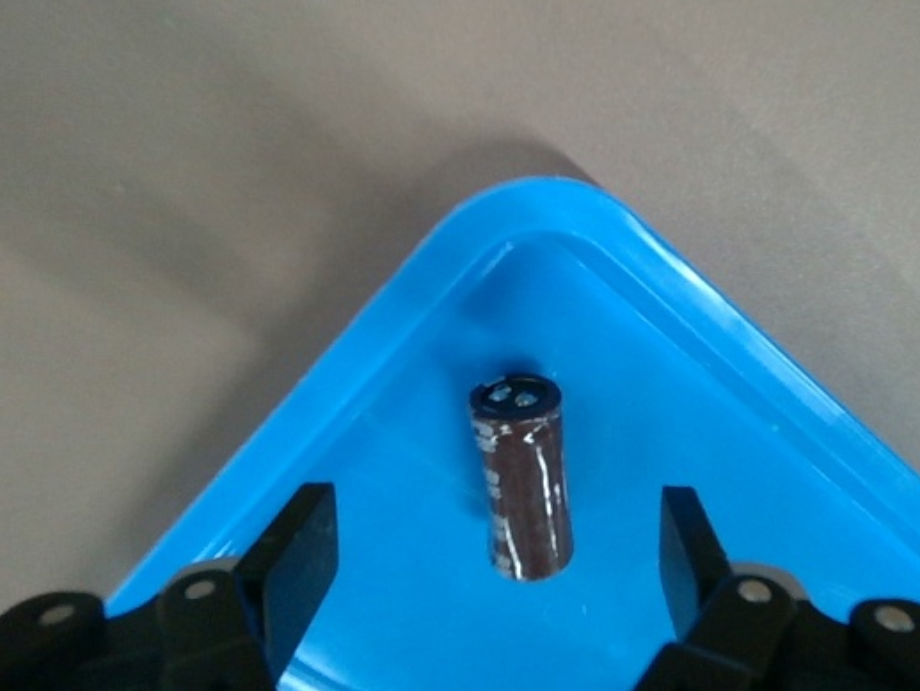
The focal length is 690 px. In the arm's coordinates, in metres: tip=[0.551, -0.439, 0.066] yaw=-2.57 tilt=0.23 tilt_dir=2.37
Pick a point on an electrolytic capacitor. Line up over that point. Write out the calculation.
Electrolytic capacitor: pixel (521, 476)
Spot straight below the gripper: (497, 443)
Offset right in the picture ≈ 0.006 m
Offset up in the picture ≈ -0.012 m
Picture right, in the arm's axes = (cos(yaw), sin(yaw)) = (cos(-2.57), sin(-2.57)) = (-0.841, -0.541)
Picture up, in the arm's axes = (-sin(yaw), cos(yaw)) = (0.541, -0.841)
Move = offset right × picture right + offset up × picture up = 0.006 × (-0.841, -0.541) + (-0.012) × (0.541, -0.841) = (-0.012, 0.007) m
Target = tip + move = (0.551, -0.439) + (-0.012, 0.007) = (0.539, -0.432) m
Length of the move = √((-0.012)² + 0.007²) = 0.014 m
Lined up to begin with (within 0.02 m)? 0.014 < 0.02, so yes
